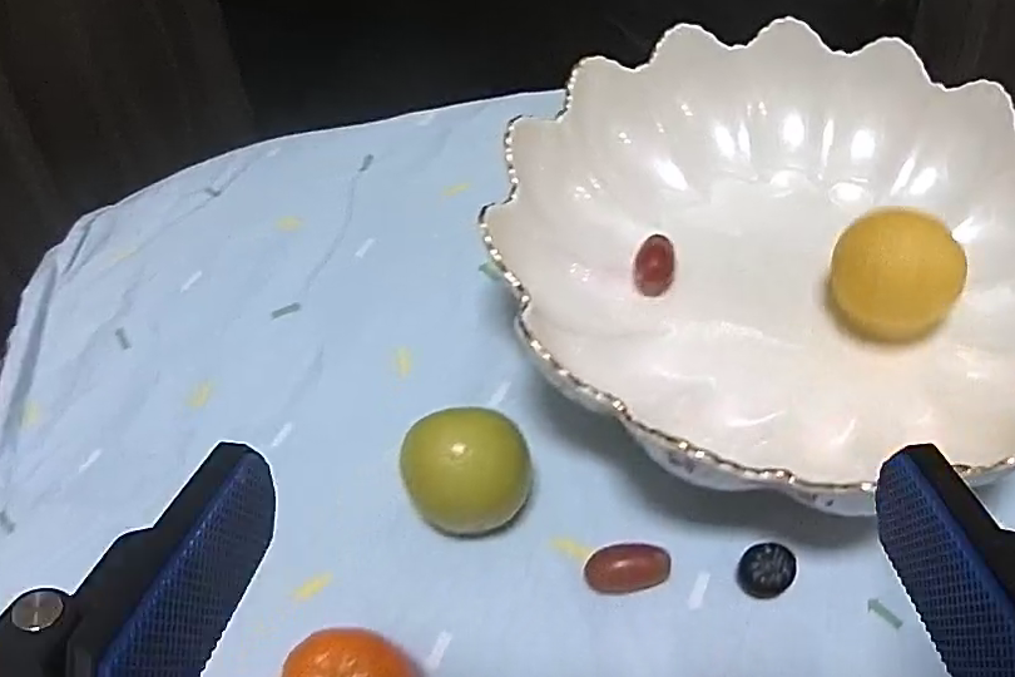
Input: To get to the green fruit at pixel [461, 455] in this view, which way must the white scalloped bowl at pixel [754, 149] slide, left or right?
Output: left
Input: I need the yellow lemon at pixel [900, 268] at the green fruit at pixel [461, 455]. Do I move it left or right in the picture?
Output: left
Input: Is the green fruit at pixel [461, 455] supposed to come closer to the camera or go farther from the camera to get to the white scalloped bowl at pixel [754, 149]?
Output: farther
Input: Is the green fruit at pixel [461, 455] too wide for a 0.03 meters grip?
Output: yes
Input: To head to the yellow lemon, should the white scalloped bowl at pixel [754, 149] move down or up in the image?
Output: down
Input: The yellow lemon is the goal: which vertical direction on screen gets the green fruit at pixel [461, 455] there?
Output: up
